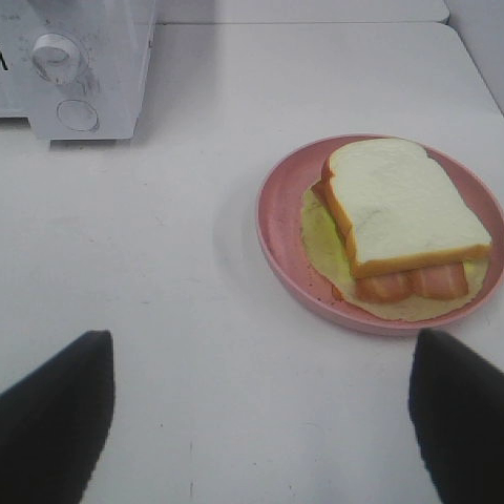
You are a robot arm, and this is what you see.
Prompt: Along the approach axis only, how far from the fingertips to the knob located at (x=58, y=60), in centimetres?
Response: Moving straight along its axis, the tool tip reaches the level of the knob located at (x=58, y=60) after 34.6 centimetres.

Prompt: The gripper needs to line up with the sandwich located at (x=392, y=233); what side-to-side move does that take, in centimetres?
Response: Seen from the wrist camera, the sandwich located at (x=392, y=233) is offset from the fingertips by 10.2 centimetres right.

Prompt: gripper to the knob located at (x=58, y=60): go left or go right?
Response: Relative to my fingers, the knob located at (x=58, y=60) is on my left.

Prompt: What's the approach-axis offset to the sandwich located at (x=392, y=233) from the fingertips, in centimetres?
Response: Measured along the approach axis, the fingertips are short of the sandwich located at (x=392, y=233) by 26.7 centimetres.

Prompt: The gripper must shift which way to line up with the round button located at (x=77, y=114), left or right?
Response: The lateral correction needed for the round button located at (x=77, y=114) is to the left.

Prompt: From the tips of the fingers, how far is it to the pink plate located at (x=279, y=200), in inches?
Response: The gap between the jaw tips and the pink plate located at (x=279, y=200) is about 14.0 inches.

